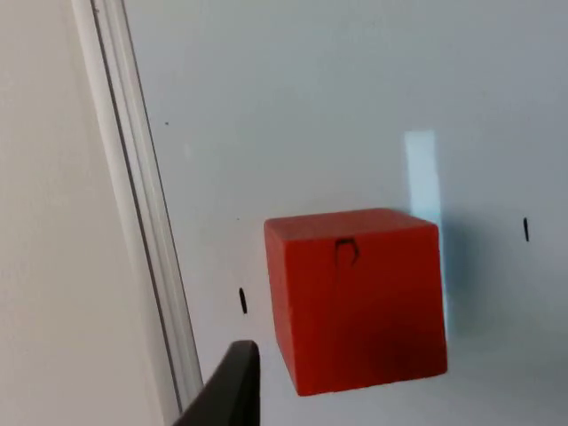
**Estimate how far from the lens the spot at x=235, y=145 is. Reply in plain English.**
The spot at x=235, y=145 lies at roughly 21.7cm from the camera.

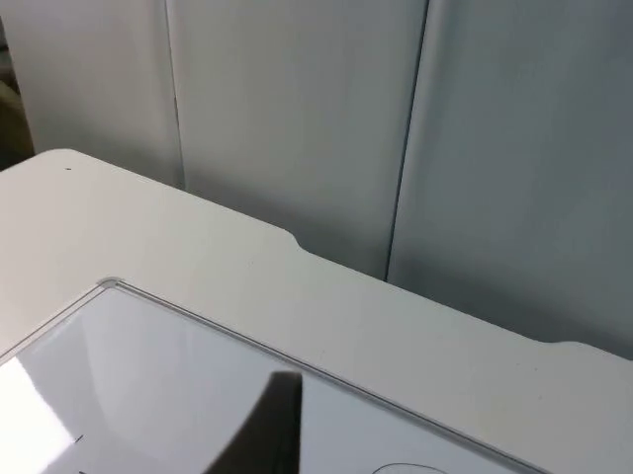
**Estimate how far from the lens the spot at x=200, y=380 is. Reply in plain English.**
The spot at x=200, y=380 lies at roughly 65.0cm from the camera.

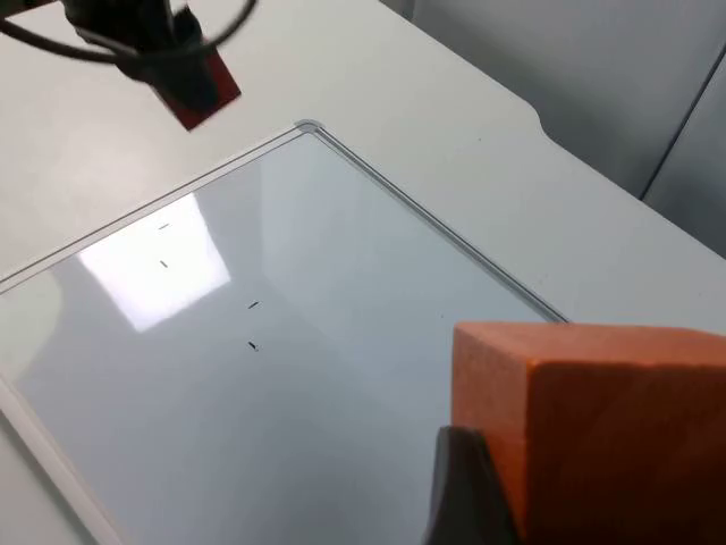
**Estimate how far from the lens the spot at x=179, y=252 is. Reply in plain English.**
The spot at x=179, y=252 lies at roughly 61.5cm from the camera.

